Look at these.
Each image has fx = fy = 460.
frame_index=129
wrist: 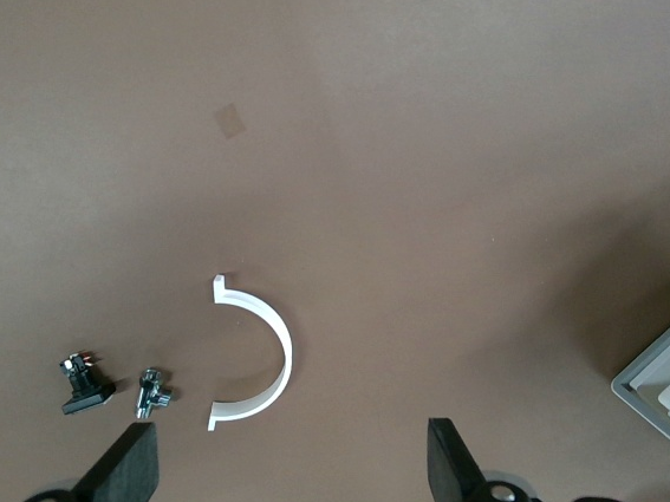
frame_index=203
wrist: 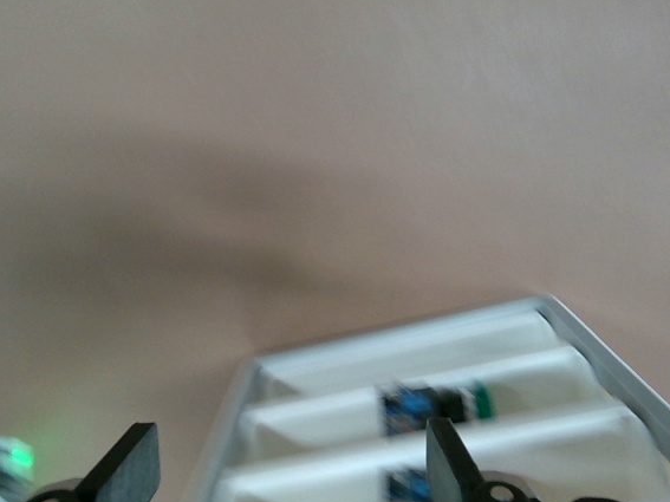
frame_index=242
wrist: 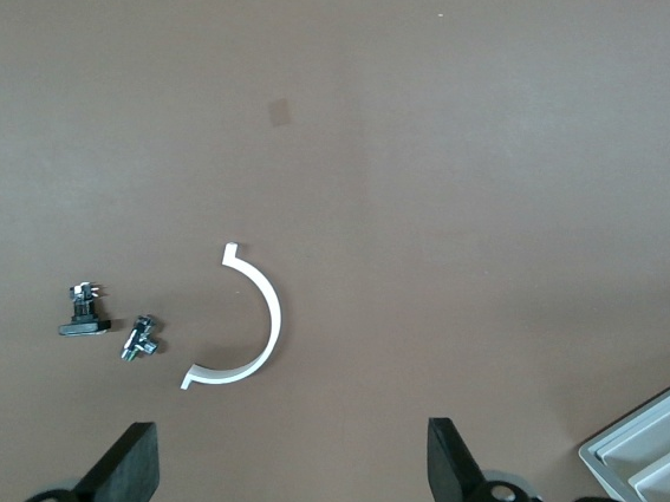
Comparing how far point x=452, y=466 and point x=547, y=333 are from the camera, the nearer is point x=452, y=466.
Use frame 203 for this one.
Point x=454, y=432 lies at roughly 136 mm from the camera.
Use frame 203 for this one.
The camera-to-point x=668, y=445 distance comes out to 235 mm.
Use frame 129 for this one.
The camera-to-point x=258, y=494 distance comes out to 602 mm.
